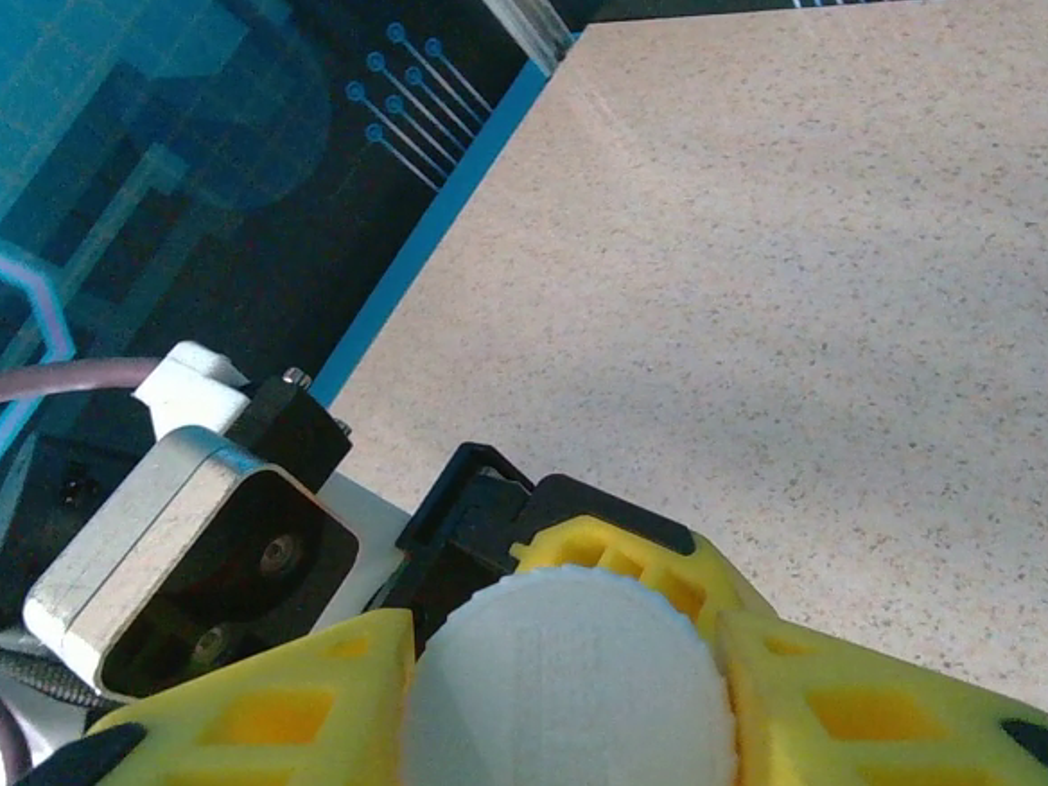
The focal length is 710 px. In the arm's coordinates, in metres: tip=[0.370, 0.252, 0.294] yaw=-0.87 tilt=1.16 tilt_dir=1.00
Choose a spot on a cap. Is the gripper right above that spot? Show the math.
Cap: pixel (571, 695)
Where the gripper would land: (567, 648)
Gap right in the image ≈ 0.009 m
Gap up in the image ≈ -0.009 m
Image right, in the arm's axes = (cos(yaw), sin(yaw)) = (cos(-0.87), sin(-0.87)) = (0.645, -0.764)
Image up, in the arm's axes = (-sin(yaw), cos(yaw)) = (0.764, 0.645)
Move = gap right · image right + gap up · image up = 0.009 · (0.645, -0.764) + (-0.009) · (0.764, 0.645) = (-0.001, -0.013) m
New position = tip + move = (0.370, 0.252) + (-0.001, -0.013) = (0.369, 0.239) m
Distance to move = √((-0.001)² + (-0.013)²) = 0.013 m
Lined up (within 0.02 m)? 0.013 < 0.02, so yes
